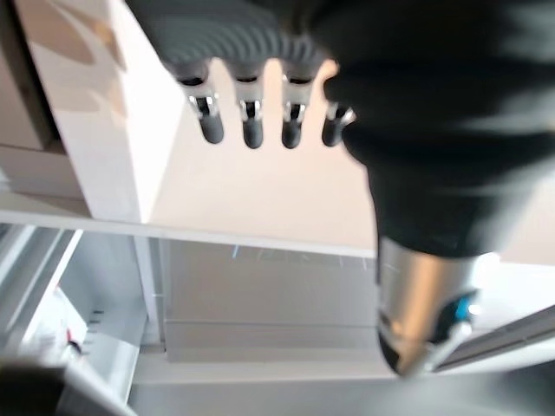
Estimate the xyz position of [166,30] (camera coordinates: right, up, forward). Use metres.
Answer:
(-0.030, 0.049, 0.071)

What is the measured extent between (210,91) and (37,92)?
0.472 ft

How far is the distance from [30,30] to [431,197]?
174 millimetres

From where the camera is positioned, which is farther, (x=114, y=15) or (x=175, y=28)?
(x=114, y=15)

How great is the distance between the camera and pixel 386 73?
0.172 feet

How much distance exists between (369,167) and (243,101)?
4.07 inches

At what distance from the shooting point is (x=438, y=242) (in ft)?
0.22

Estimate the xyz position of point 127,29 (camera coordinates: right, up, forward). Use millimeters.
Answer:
(-77, 96, 137)

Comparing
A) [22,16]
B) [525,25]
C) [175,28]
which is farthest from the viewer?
[22,16]

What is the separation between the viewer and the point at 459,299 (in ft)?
0.25

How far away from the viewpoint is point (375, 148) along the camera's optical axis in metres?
0.06

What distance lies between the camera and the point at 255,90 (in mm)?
140

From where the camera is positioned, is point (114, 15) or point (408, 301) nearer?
point (408, 301)

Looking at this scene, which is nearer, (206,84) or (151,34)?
(151,34)

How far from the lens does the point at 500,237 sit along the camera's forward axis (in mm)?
64

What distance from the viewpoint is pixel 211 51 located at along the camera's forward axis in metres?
0.08

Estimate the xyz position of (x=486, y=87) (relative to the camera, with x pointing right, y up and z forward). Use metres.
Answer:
(0.034, 0.022, 0.046)

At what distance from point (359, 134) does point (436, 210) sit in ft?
0.08

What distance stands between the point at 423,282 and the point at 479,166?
0.119ft

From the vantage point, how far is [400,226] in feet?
0.23

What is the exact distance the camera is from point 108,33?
12.4 cm

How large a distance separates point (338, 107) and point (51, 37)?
13.5 centimetres

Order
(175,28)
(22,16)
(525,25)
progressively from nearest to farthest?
(525,25) < (175,28) < (22,16)
